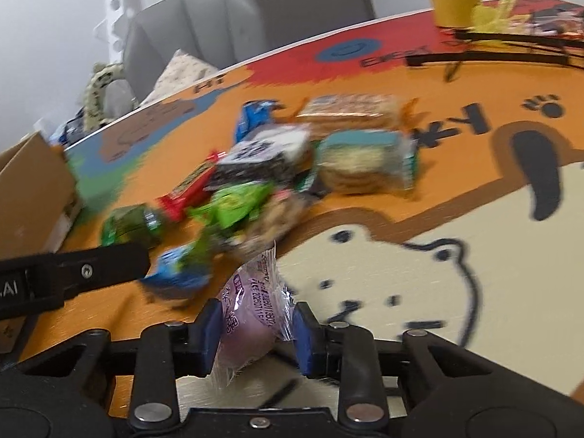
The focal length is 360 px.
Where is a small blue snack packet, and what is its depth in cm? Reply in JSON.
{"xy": [255, 113], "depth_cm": 31.4}
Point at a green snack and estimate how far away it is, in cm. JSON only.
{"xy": [138, 223], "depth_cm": 24.8}
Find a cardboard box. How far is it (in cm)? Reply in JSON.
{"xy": [20, 205], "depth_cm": 27.1}
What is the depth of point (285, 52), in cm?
52.6
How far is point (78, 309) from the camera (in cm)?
24.4
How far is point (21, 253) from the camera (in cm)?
26.1
